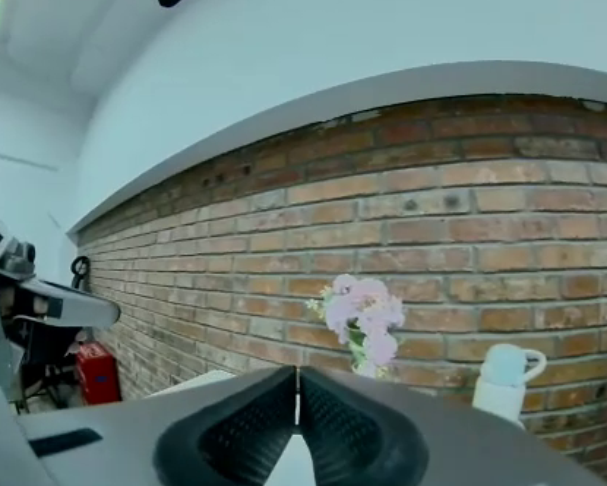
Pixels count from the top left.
**Question:** distance from pixel [174, 198] to pixel [467, 119] (centimeters)? Just the number.
**Answer:** 98.8

**Question:** From the camera, how far is pixel [104, 296] (centimeters)? Just the number.
**Answer:** 113.3

**Question:** Is pixel [271, 287] more distant from the camera than 34 centimetres? True or false?
**Answer:** True.

**Question:** How far does the camera sit from pixel [467, 119] (centimeters)? Just the number.
**Answer:** 39.0

**Question:** Estimate how far from the lens pixel [174, 198] is. Answer in centimeters. Just the number.
**Answer:** 82.1

